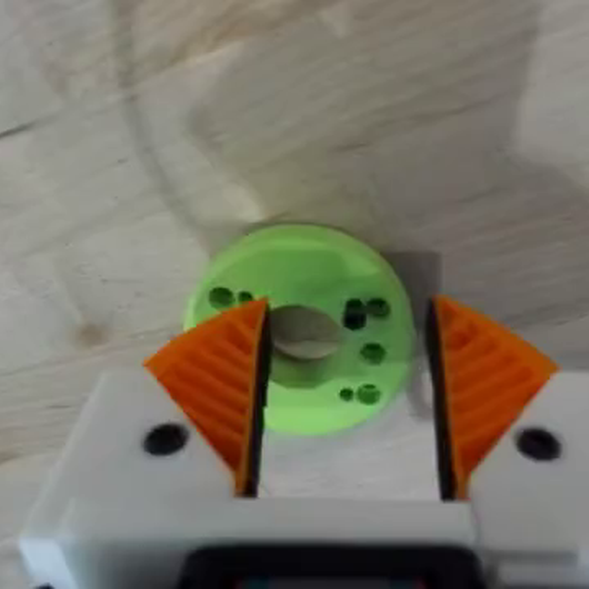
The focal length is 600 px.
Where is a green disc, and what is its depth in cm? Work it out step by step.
Location: (329, 283)
Edge pixels: (239, 239), (380, 409)
Size in the image = sqrt((380 - 239)^2 + (409 - 239)^2) = 221 px
True size ≈ 8.6 cm
Depth = focal length * true size / size in the image = 600 * 8.6 / 221 = 23.3 cm
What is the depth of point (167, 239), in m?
0.231
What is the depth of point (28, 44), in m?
0.201
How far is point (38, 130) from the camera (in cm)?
21.4
